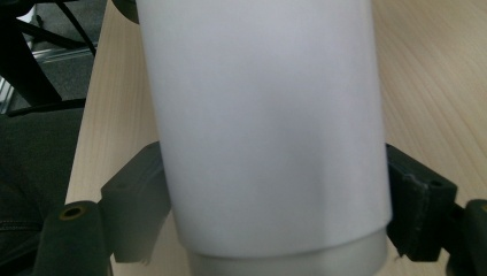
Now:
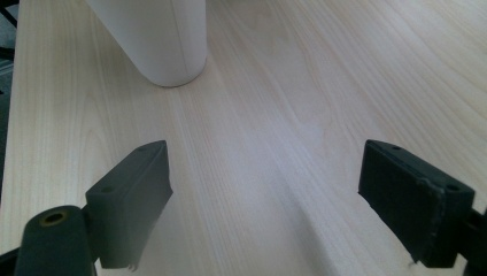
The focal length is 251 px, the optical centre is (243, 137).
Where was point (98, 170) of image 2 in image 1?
hidden
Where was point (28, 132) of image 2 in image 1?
[87, 178]
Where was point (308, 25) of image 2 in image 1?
hidden
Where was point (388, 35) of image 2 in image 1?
[452, 148]
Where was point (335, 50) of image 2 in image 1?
hidden
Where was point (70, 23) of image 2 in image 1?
[140, 68]
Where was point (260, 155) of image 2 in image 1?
hidden
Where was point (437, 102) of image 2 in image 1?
out of view
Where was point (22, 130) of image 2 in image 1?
[83, 174]
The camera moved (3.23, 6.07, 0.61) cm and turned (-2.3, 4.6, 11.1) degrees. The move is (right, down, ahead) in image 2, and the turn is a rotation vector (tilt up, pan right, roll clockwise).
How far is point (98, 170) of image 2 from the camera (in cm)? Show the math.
Same point in image 1: hidden, so can't triangulate
Depth by eye ≈ 18.8 cm
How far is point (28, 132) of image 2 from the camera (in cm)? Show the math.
Same point in image 1: (87, 178)
Lens distortion: small
With the camera's turn undone = (87, 178) rotated by (2.3, -4.6, -11.1) degrees = (70, 202)
Disparity in y = 202 − 132 = 70 px
Pixels from centre = 202 − 137 = 65 px
Depth = (focal length × move down − pixels from centre × move ahead) ÷ disparity = (251 × 6.07 − 65 × 0.61) ÷ 70 = (1523.57 − 39.65) ÷ 70 = 1483.92 ÷ 70 = 21.2 cm
